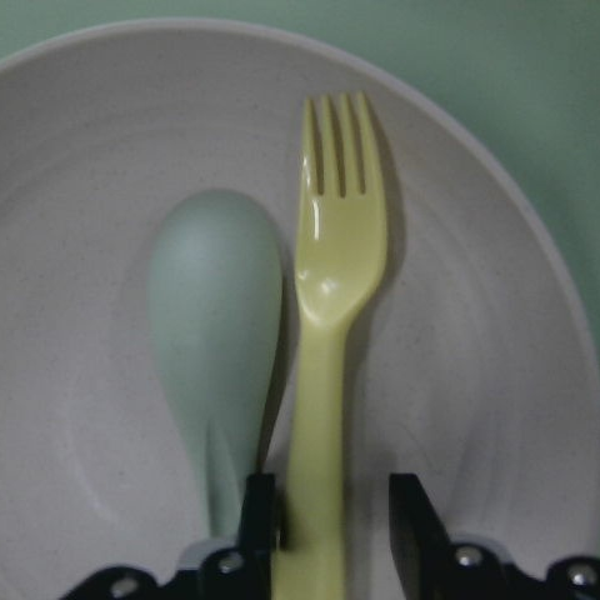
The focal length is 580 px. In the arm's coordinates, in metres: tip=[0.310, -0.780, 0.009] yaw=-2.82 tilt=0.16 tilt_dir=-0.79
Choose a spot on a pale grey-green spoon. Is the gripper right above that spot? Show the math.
Pale grey-green spoon: at (214, 314)
Where the gripper would land: (332, 510)
Offset right in the image ≈ -0.028 m
Offset up in the image ≈ 0.055 m
Image right, in the arm's axes = (cos(yaw), sin(yaw)) = (cos(-2.82), sin(-2.82)) = (-0.949, -0.316)
Image up, in the arm's axes = (-sin(yaw), cos(yaw)) = (0.316, -0.949)
Move = offset right · image right + offset up · image up = -0.028 · (-0.949, -0.316) + 0.055 · (0.316, -0.949) = (0.044, -0.043) m
Target = tip + move = (0.310, -0.780) + (0.044, -0.043) = (0.354, -0.823) m
Length of the move = √(0.044² + (-0.043)²) = 0.062 m
Lined up (within 0.02 m)? 0.062 ≥ 0.02, so no
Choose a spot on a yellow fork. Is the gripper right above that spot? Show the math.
Yellow fork: at (330, 250)
Where the gripper would land: (332, 510)
Offset right in the image ≈ 0.001 m
Offset up in the image ≈ 0.070 m
Image right, in the arm's axes = (cos(yaw), sin(yaw)) = (cos(-2.82), sin(-2.82)) = (-0.949, -0.316)
Image up, in the arm's axes = (-sin(yaw), cos(yaw)) = (0.316, -0.949)
Move = offset right · image right + offset up · image up = 0.001 · (-0.949, -0.316) + 0.070 · (0.316, -0.949) = (0.021, -0.067) m
Target = tip + move = (0.310, -0.780) + (0.021, -0.067) = (0.331, -0.847) m
Length of the move = √(0.021² + (-0.067)²) = 0.070 m
Lined up (within 0.02 m)? 0.070 ≥ 0.02, so no
